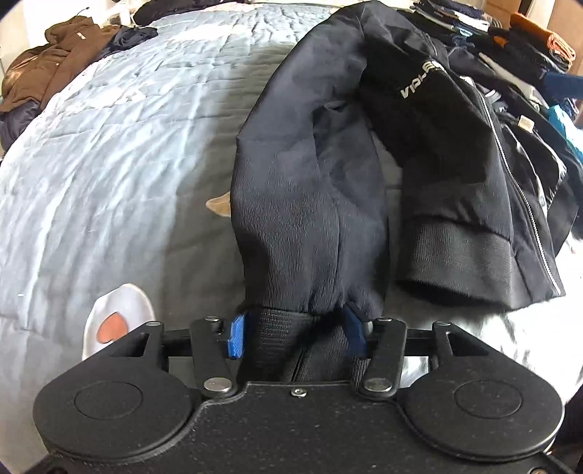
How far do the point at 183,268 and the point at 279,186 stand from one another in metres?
0.085

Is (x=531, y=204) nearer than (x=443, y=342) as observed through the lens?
No

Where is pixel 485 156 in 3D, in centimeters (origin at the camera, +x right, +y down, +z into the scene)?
(15.6, -7.1, 18.3)

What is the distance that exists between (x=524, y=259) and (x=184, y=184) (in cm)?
32.2

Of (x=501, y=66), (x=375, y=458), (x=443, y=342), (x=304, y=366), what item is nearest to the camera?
(x=375, y=458)

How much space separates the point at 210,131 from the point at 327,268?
20.8cm

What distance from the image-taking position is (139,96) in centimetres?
31.0

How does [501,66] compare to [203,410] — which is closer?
[203,410]

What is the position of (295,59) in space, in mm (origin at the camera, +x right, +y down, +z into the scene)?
(-4, -204, 259)

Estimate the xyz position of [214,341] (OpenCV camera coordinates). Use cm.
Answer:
(-2.7, 3.2, 8.1)

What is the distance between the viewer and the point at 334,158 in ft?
0.749

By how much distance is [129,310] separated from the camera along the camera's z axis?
0.152 meters

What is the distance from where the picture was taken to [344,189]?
198 mm

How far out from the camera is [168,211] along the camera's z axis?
199 mm

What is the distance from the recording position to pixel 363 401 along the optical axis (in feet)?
0.184

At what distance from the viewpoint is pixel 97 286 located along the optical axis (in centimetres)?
15.7

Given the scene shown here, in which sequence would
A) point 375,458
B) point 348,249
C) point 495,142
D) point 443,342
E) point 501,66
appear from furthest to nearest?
point 501,66
point 495,142
point 348,249
point 443,342
point 375,458

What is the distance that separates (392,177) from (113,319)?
0.838 feet

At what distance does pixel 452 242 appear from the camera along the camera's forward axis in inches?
6.33

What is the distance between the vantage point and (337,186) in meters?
0.197

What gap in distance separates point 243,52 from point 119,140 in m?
0.311

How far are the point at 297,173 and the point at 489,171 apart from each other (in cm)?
15.3

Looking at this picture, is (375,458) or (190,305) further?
(190,305)
